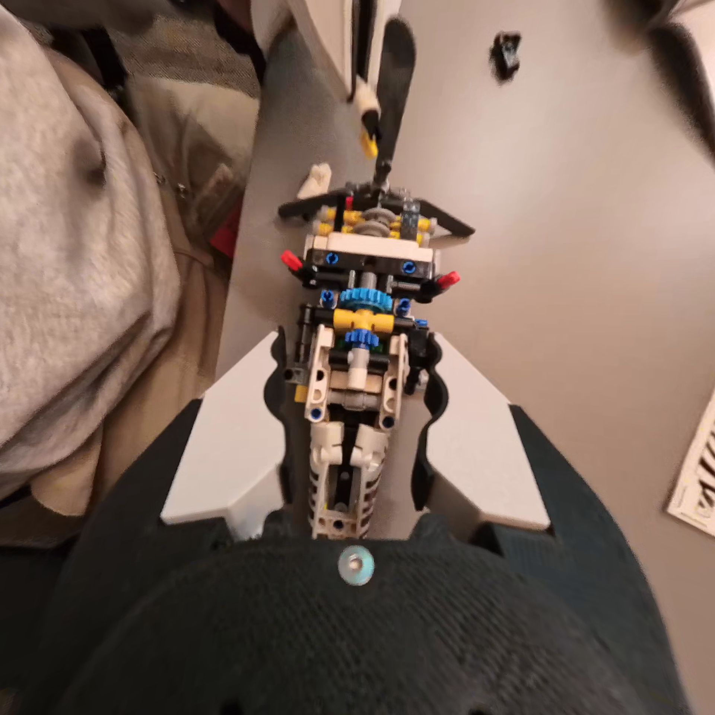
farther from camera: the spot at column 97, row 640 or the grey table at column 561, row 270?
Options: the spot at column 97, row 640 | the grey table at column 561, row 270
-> the grey table at column 561, row 270
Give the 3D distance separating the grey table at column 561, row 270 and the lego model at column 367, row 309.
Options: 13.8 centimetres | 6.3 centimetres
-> 13.8 centimetres
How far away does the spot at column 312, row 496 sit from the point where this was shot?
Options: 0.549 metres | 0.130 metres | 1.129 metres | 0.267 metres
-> 0.130 metres
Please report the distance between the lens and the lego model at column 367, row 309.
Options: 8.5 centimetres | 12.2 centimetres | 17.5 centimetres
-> 12.2 centimetres
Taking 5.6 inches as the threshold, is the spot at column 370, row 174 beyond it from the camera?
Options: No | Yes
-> Yes
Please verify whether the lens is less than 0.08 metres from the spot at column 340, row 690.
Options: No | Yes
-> Yes
